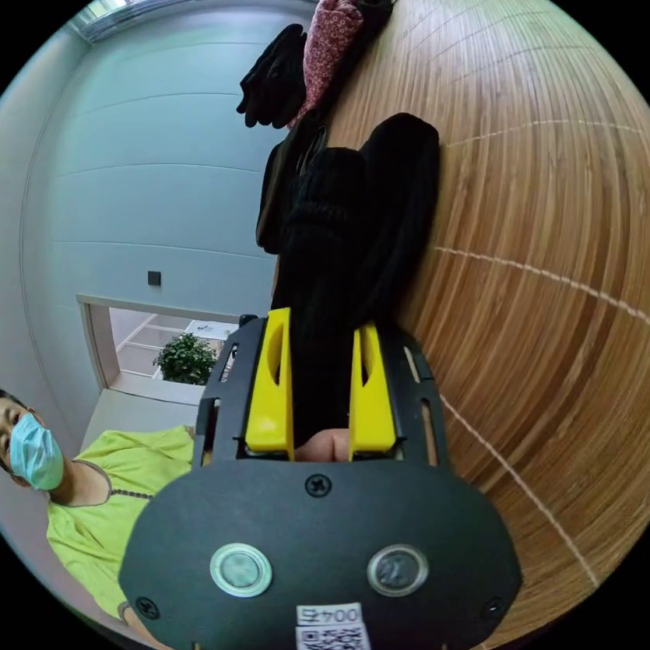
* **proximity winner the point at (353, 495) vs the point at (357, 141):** point at (353, 495)
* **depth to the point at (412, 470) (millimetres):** 47
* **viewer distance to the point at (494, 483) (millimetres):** 62
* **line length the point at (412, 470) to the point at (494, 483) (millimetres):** 60
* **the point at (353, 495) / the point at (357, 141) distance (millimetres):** 464
